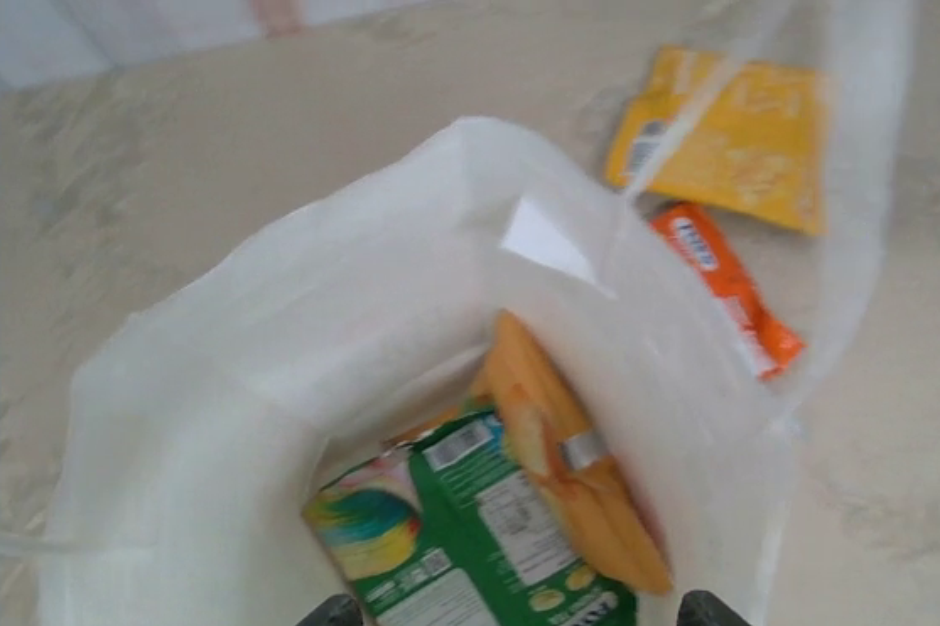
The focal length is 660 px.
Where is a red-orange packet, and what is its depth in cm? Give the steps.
Position in the image: (772, 343)
Edge pixels: (668, 209), (786, 367)
Span in pixels = sqrt((786 - 668)**2 + (367 - 209)**2) = 197 px
True span ~ 13.3 cm
Depth = focal length * true span / span in pixels = 660 * 13.3 / 197 = 44.6 cm
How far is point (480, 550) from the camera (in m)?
0.365
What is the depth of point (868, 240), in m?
0.460
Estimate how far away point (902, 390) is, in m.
0.432
